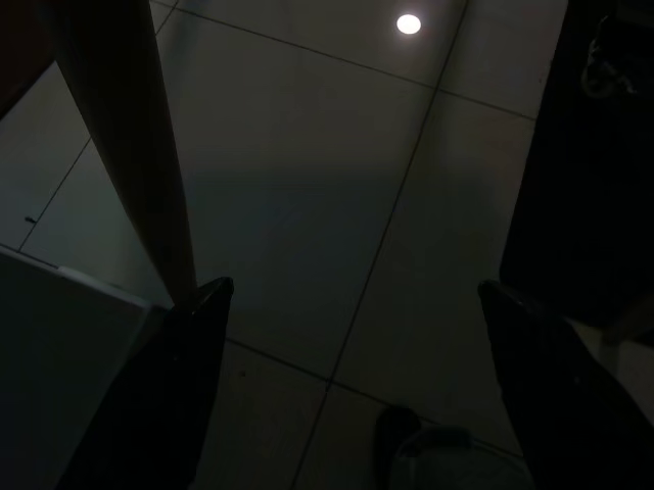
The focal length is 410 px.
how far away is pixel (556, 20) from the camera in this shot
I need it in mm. About 875 mm.
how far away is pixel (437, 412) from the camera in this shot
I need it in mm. About 640 mm.
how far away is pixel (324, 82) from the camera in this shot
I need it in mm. About 841 mm.
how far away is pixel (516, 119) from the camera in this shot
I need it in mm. About 810 mm.
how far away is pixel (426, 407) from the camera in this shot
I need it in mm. About 644 mm.
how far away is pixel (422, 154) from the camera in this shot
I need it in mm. About 790 mm.
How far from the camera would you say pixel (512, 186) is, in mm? 766 mm, roughly.
